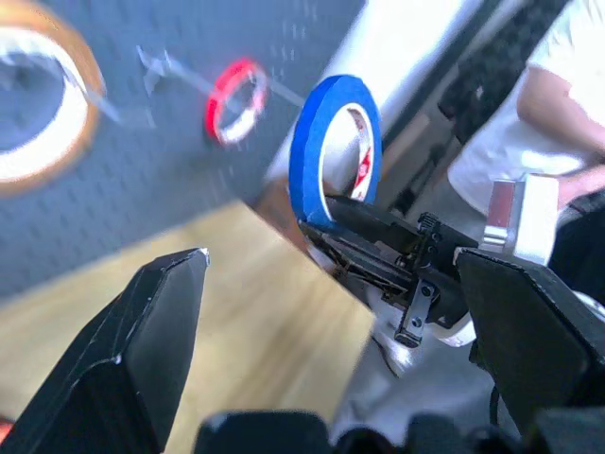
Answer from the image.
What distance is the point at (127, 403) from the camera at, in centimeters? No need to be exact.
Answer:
6 cm.
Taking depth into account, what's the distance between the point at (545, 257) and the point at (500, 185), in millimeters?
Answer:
54 mm.
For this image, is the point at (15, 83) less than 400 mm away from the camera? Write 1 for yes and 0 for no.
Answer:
1
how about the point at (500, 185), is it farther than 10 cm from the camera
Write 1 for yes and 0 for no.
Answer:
1
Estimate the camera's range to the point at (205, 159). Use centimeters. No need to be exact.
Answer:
41 cm.
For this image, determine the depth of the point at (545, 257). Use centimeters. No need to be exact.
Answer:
17 cm.
